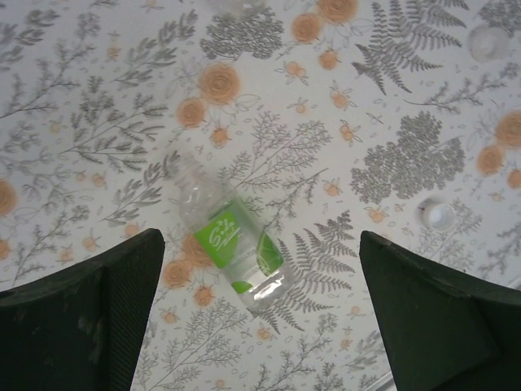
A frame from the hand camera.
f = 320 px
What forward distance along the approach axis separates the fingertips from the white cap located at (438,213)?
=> 132 millimetres
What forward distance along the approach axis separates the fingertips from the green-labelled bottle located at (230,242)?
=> 72 millimetres
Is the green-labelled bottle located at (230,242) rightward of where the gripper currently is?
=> No
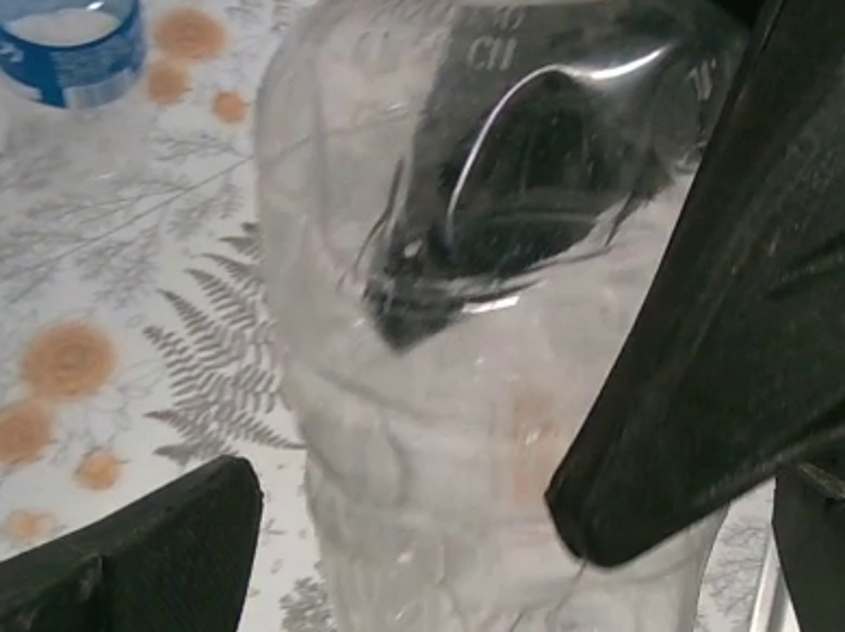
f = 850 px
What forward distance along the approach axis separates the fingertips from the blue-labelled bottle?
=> 242 millimetres
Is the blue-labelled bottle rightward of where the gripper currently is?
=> No
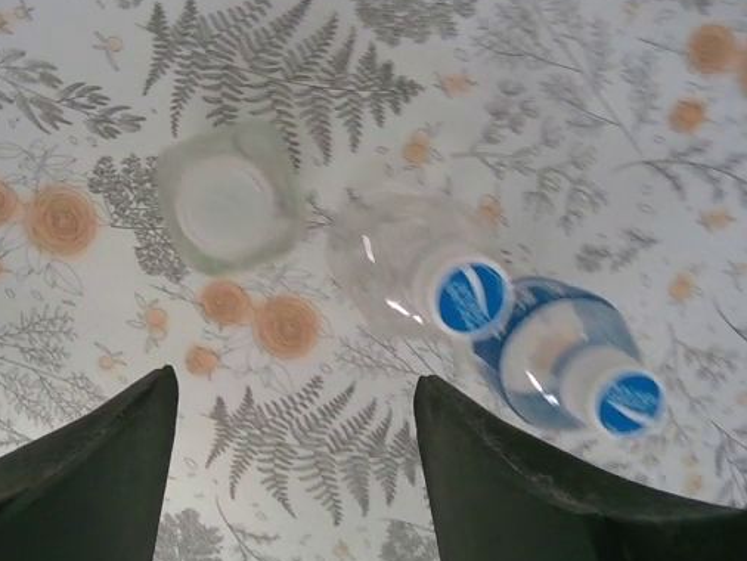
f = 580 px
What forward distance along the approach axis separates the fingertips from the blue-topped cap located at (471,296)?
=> 48 millimetres
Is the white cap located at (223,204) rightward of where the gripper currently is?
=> No
